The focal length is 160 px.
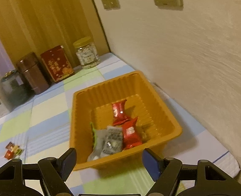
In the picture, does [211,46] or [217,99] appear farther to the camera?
[217,99]

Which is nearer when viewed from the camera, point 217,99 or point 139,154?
point 217,99

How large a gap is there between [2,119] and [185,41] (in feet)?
2.683

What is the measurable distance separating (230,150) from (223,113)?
0.085 meters

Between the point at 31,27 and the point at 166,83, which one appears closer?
the point at 166,83

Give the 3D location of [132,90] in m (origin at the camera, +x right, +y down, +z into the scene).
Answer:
(0.036, -0.022, 0.487)

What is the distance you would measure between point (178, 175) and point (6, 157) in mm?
547

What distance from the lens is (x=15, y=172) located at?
61 millimetres

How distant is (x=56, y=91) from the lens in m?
0.677

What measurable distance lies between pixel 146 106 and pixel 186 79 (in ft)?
0.460

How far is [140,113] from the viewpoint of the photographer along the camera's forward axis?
42.3 centimetres

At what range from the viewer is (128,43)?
0.574 metres

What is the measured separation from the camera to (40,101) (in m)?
0.653

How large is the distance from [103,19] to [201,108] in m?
0.622

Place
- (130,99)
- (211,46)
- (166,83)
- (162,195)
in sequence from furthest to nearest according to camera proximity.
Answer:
(130,99) > (166,83) > (211,46) > (162,195)

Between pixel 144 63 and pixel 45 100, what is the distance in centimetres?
44.6

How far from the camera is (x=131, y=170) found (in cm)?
29.6

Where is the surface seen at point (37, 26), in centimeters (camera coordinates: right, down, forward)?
(-40.3, -36.9, 65.1)

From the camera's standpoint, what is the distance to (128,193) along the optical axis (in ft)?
0.843

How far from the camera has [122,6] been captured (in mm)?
464

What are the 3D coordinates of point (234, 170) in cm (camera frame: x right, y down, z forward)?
(22.8, 13.2, 22.4)

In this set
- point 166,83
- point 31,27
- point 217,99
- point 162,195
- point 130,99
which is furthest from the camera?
point 31,27

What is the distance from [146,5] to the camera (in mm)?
339
